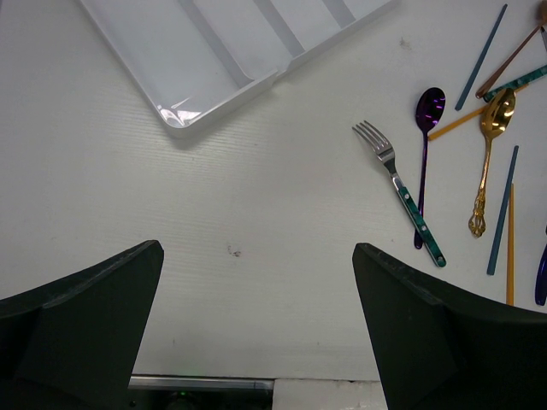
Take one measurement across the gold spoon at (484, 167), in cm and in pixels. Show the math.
True span ≈ 18.8 cm
Opposite edges: (470, 228), (503, 89)
Span in pixels = sqrt((503 - 470)^2 + (228 - 89)^2) = 143 px
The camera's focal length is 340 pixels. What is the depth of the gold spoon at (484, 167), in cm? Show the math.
Distance = focal length * true span / span in pixels = 340 * 18.8 / 143 = 44.7 cm
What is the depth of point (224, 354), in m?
0.37
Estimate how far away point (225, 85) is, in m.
0.39
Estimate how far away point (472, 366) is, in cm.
6.4
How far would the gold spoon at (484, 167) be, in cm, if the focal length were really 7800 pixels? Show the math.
Distance = focal length * true span / span in pixels = 7800 * 18.8 / 143 = 1025.5 cm
